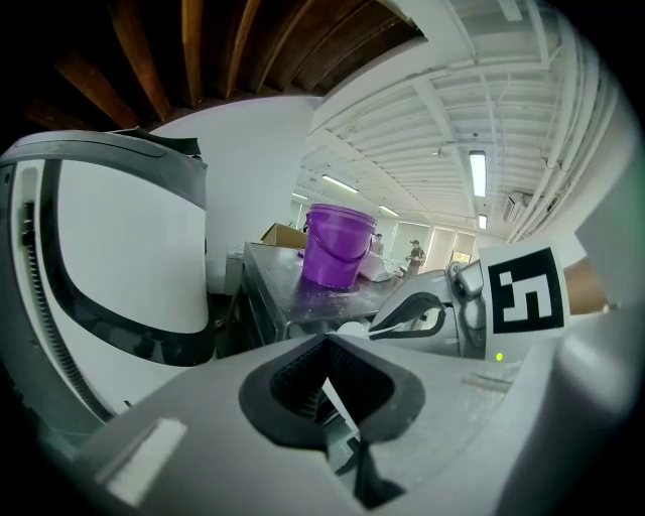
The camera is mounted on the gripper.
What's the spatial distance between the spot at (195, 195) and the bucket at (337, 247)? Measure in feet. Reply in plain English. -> About 1.0 ft.
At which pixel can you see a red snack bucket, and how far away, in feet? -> There isn't a red snack bucket in this view.
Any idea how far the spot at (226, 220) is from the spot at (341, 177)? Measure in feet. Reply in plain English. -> 11.2 ft or so.
